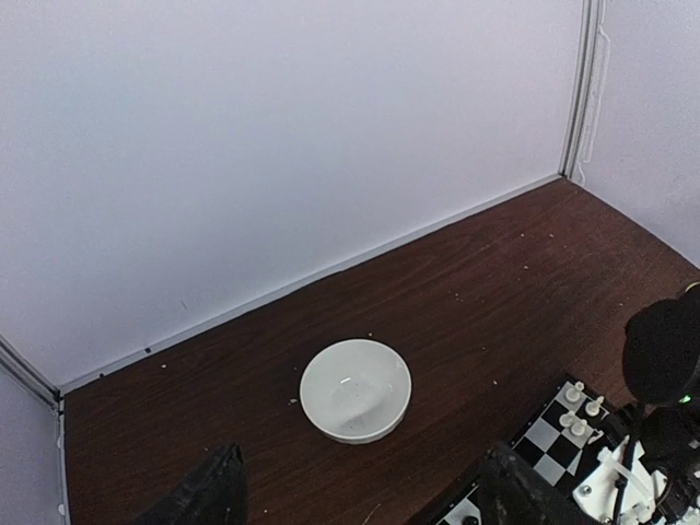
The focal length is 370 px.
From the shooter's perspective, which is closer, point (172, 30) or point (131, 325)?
point (172, 30)

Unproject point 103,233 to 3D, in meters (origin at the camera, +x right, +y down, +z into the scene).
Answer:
(-0.332, -0.052, 0.397)

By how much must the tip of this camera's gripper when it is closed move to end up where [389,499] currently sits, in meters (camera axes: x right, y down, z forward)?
(0.030, 0.184, 0.244)

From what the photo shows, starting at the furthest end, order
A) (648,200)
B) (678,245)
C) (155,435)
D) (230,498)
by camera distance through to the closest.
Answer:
1. (648,200)
2. (678,245)
3. (155,435)
4. (230,498)

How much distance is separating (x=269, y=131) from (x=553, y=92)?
0.599 meters

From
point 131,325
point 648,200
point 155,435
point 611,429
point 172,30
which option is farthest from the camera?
point 648,200

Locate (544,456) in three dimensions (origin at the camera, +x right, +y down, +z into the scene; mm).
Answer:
(199, 198, 332)

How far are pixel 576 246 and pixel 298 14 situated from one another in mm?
580

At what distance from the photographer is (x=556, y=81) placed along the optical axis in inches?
24.75

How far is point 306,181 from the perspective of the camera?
51.0 centimetres

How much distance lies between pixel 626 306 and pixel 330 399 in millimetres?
470

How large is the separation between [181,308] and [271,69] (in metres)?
0.369

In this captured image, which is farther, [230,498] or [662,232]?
[662,232]

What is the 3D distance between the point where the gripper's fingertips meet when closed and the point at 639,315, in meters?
0.177

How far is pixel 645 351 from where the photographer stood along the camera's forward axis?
157 mm

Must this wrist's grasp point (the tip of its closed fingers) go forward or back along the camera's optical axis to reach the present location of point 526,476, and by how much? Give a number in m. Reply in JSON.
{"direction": "back", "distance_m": 0.023}

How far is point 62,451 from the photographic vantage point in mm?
377

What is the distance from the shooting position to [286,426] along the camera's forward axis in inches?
16.15

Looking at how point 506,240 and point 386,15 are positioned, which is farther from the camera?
point 506,240

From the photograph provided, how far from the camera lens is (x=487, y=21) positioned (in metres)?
0.482

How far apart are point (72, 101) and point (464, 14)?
1.801ft

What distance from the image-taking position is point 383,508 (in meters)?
0.331

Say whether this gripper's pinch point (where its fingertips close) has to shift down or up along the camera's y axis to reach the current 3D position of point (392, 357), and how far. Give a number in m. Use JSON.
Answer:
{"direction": "down", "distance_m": 0.039}

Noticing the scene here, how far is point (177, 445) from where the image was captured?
1.286 ft

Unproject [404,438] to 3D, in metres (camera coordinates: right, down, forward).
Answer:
(0.050, 0.186, 0.388)

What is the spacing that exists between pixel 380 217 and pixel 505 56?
1.218 feet

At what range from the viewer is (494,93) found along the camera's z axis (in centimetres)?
57.7
